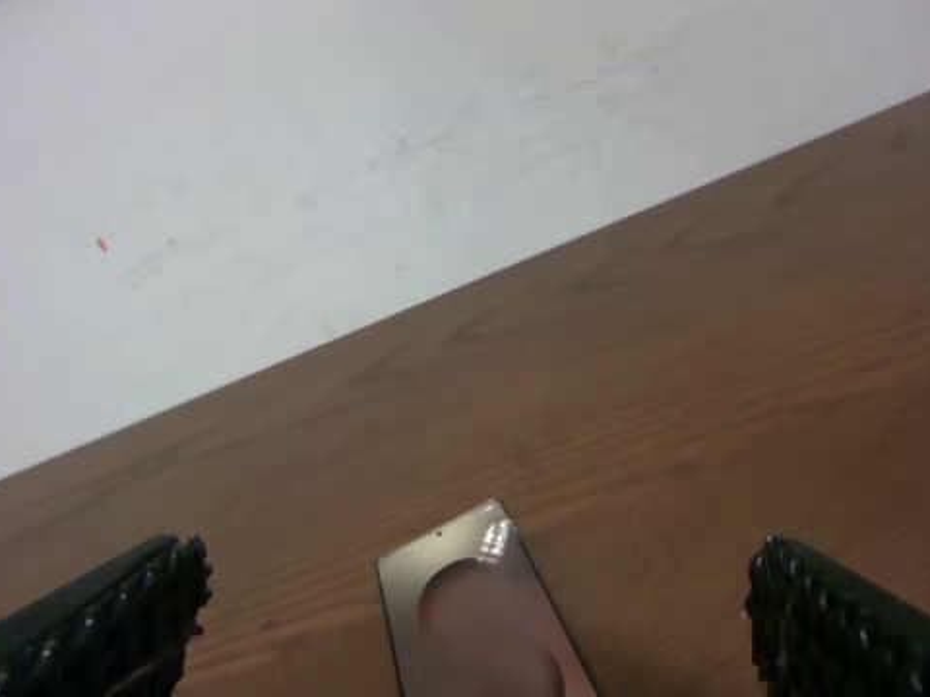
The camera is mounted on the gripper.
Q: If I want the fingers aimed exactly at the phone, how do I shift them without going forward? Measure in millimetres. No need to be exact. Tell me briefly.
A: Correction is 3 mm to the right and 170 mm down.
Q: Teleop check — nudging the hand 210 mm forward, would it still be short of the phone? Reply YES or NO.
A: NO
